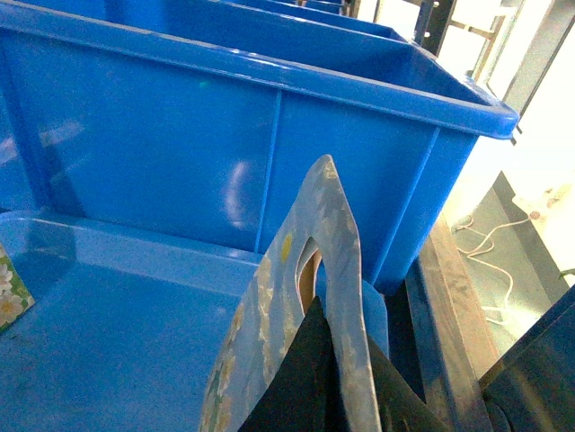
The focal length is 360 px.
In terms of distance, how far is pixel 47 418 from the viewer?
0.200 meters

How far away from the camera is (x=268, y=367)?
0.362 feet

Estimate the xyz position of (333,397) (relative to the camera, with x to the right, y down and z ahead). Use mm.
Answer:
(9, 36, 73)

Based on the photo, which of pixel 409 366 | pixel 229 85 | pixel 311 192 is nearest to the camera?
pixel 311 192

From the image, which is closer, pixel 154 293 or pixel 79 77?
pixel 79 77

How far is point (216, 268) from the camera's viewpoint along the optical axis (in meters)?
0.287

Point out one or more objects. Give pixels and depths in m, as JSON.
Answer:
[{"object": "deep blue bin", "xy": [269, 153], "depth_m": 0.245}]

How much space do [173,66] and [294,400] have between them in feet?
0.711

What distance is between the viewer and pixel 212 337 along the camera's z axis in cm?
25.5

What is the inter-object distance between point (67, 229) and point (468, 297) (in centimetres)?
33.4

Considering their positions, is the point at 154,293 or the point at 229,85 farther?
the point at 154,293

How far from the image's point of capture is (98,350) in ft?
0.775

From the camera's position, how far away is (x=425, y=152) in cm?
23.2

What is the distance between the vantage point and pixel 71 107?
24.8 cm

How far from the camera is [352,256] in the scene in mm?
80

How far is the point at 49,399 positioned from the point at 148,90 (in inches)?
7.77

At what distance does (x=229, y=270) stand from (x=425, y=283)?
0.159 m

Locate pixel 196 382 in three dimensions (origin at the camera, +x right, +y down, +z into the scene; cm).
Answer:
(-6.1, 10.2, 22.7)
